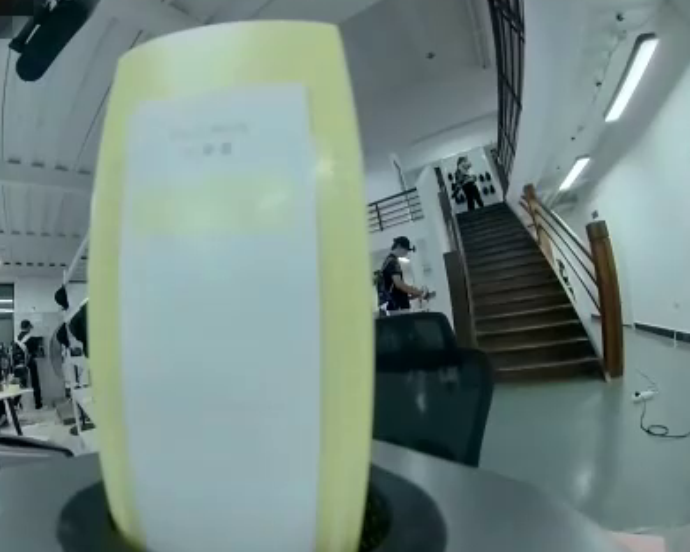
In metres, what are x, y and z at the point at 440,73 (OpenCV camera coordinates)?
(2.177, -4.062, 4.908)

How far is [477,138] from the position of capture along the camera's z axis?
652.4 cm

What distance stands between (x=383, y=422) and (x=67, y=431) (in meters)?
4.00

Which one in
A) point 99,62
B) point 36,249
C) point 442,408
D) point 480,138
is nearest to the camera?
point 442,408

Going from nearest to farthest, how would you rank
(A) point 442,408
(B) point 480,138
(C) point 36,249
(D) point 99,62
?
(A) point 442,408 → (D) point 99,62 → (C) point 36,249 → (B) point 480,138

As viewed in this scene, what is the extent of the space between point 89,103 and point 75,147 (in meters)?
0.57

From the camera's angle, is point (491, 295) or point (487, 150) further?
point (487, 150)

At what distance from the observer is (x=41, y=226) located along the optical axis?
2.09 metres

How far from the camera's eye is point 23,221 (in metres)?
1.79

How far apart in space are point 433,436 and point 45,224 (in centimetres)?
459.0

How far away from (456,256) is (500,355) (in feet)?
3.94

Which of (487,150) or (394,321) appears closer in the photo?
(394,321)

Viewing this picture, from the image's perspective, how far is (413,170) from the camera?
25.350ft

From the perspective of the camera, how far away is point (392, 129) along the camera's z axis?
6.21 m

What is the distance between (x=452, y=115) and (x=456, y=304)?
529.9 cm

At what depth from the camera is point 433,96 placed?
543.2 cm

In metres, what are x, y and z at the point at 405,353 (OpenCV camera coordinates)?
(0.192, 0.237, 0.836)

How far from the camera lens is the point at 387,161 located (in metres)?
7.16

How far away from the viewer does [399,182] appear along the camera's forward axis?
7.00 metres

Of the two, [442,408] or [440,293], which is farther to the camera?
[440,293]

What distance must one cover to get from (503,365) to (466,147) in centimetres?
621.2

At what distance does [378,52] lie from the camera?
4.15 metres

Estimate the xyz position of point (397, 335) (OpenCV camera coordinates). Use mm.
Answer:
(169, 185, 849)
